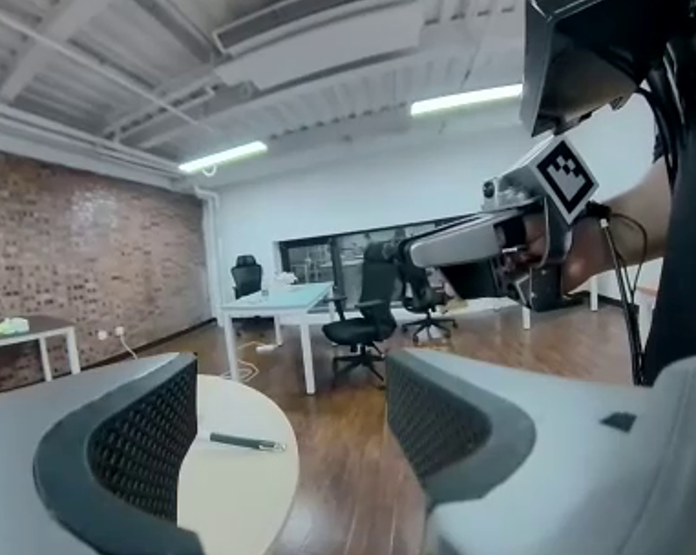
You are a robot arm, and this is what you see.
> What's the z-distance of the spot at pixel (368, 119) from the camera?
About 3.42 m.
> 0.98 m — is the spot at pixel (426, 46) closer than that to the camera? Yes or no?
No.
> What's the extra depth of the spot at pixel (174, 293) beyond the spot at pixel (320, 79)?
About 1.82 m.
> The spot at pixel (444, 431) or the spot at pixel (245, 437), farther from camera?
The spot at pixel (245, 437).
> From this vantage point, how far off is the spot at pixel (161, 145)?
About 3.09 m.
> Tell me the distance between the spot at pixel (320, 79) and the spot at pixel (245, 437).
About 2.57 m.
